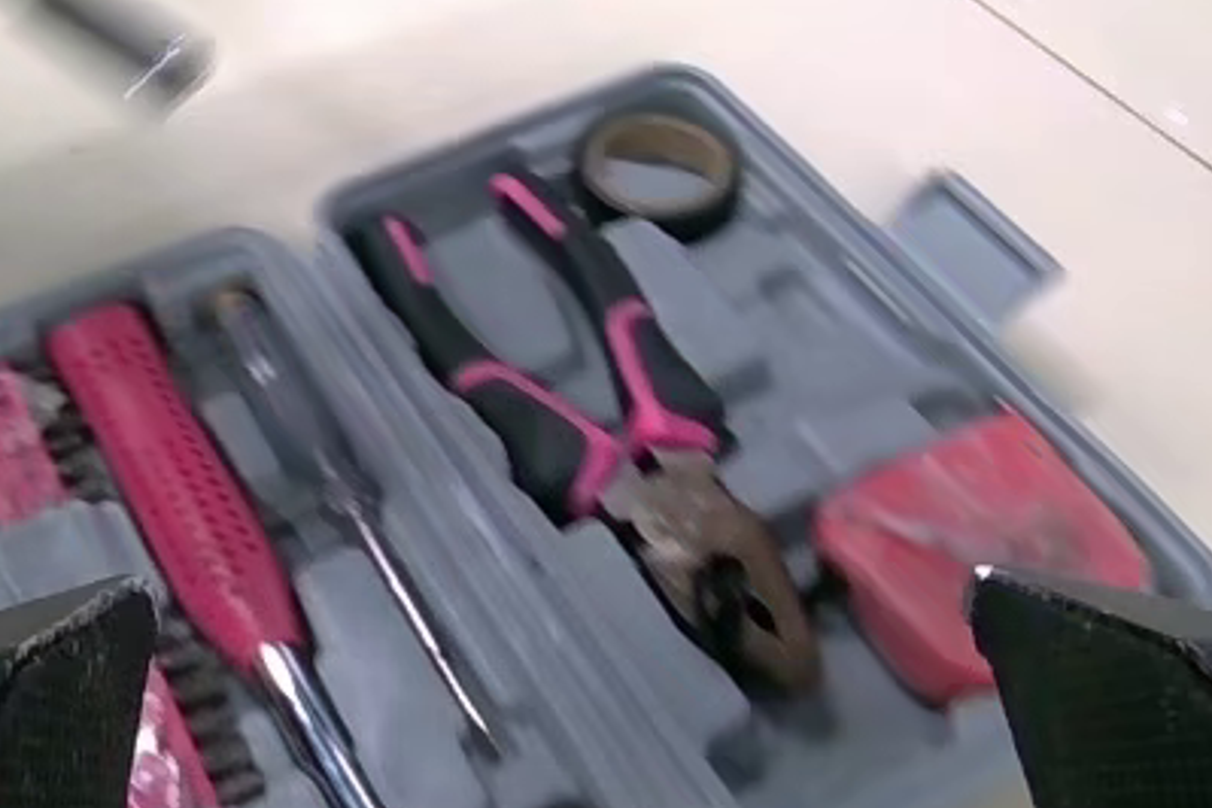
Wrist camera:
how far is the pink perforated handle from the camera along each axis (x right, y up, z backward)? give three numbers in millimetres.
(-53, -3, -247)

